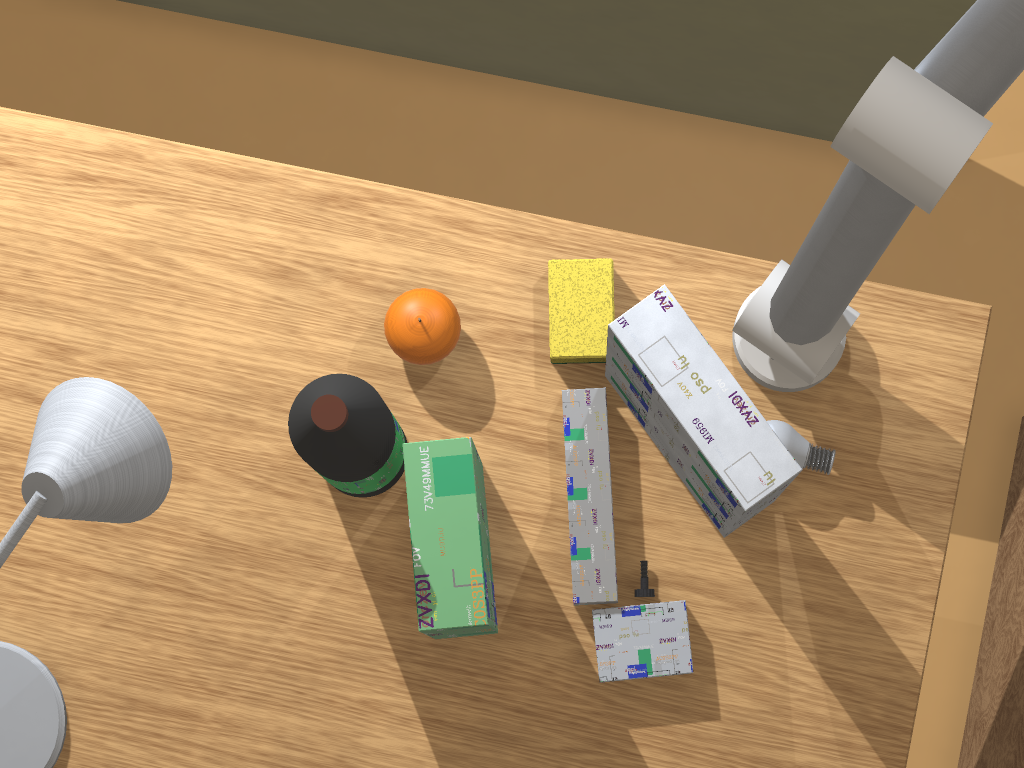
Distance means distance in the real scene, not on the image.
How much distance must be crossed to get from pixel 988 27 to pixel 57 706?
1.083 meters

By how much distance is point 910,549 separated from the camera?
226.2cm

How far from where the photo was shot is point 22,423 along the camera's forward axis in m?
2.306

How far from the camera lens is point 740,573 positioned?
2264mm

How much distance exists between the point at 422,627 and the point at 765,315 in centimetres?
43.2

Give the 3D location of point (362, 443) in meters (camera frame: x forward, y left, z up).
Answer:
(2.034, 0.129, -0.051)

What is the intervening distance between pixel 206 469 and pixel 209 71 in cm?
92.4

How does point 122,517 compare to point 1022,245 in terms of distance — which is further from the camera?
point 1022,245

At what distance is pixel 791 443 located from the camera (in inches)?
87.90

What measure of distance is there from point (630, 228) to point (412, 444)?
1028 mm

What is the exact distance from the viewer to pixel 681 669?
2.225 metres

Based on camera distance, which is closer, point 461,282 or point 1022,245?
point 461,282

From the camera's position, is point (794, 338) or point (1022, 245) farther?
point (1022, 245)

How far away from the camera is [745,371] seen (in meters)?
2.284

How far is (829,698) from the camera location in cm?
224.5

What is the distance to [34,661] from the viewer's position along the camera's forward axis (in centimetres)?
225.8

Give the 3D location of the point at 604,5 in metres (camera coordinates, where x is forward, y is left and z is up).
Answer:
(2.658, -0.104, 0.425)
